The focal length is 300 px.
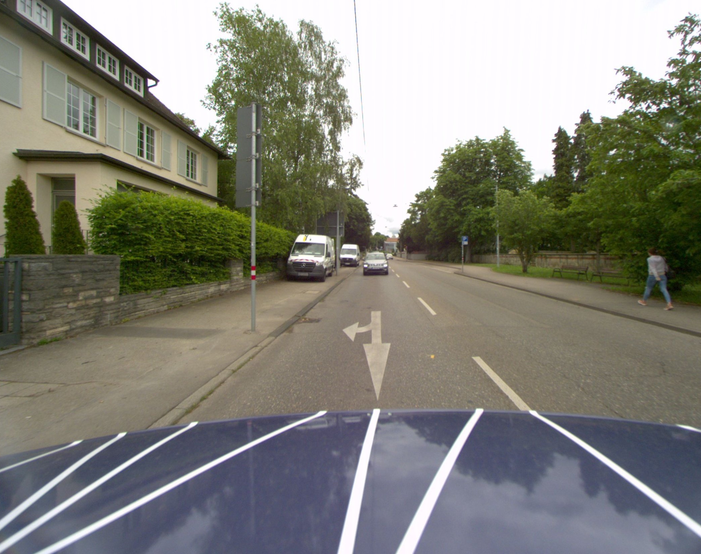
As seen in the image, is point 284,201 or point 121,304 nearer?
point 121,304

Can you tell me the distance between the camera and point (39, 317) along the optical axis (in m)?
5.25

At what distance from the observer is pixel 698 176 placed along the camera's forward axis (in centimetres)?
647

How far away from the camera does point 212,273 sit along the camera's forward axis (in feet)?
34.6

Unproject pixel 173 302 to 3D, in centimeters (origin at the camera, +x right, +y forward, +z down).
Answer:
(-452, 844, 64)

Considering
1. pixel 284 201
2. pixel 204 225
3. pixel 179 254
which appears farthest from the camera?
pixel 284 201

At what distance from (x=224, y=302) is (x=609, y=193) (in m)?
13.9

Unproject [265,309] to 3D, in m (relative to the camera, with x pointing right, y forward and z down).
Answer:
(-2.39, 9.15, 0.92)

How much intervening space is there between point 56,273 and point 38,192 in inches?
242

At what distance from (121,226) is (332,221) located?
1524 cm

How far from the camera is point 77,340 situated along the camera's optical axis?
5.90 metres

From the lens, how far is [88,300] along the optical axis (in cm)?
603

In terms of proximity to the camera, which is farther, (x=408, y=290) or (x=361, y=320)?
(x=408, y=290)

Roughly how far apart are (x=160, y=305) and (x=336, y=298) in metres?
5.66

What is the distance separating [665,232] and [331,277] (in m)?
15.8

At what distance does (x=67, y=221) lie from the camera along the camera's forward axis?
8148mm

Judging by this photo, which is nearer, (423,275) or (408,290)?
(408,290)

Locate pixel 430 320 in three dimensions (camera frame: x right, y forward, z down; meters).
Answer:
(2.14, 7.85, 1.13)

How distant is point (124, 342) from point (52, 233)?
4414 mm

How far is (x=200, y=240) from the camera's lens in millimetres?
8818

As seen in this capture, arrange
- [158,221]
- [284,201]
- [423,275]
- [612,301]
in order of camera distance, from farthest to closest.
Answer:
[423,275], [284,201], [612,301], [158,221]

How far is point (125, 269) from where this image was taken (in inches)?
280

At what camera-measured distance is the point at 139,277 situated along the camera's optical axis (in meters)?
7.48
